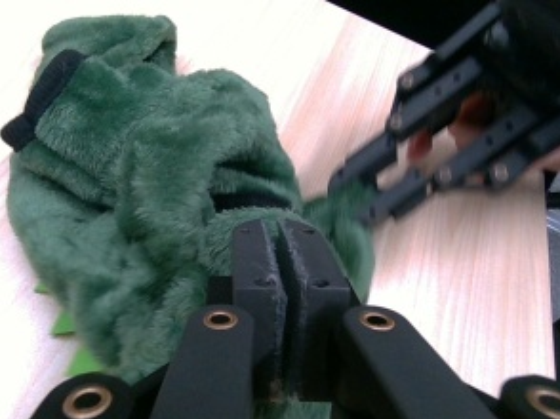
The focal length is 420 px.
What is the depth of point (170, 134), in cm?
16.7
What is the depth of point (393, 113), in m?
0.21
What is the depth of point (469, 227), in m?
0.26
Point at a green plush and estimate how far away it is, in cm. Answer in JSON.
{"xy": [151, 160], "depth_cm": 16.3}
